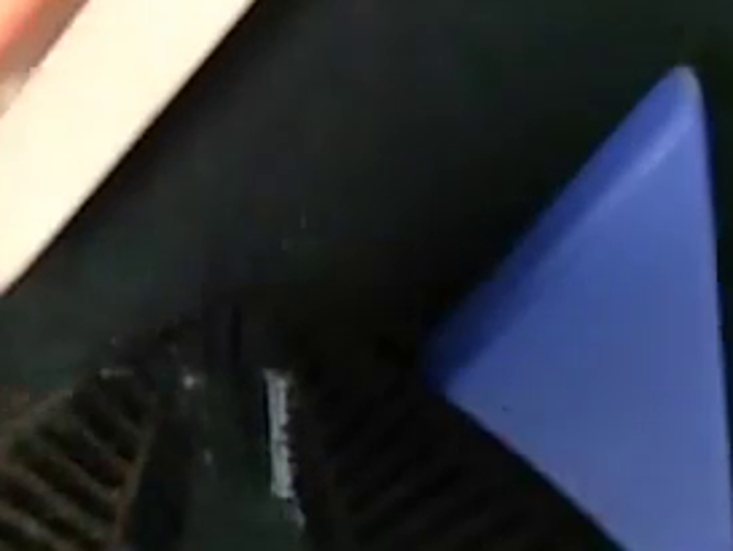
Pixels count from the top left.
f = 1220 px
* **depth at the surface at <468, 76>:** 10.5 centimeters
* **the dark blue triangle at <613, 331> depth (from camera):** 11.4 centimeters
* **depth at the surface at <661, 442>:** 11.9 centimeters
* **range to the surface at <318, 167>:** 11.0 centimeters
* **the surface at <285, 318> camera range:** 12.0 centimeters
* **camera-to-surface at <436, 259> distance:** 11.6 centimeters
* **depth at the surface at <272, 47>:** 10.3 centimeters
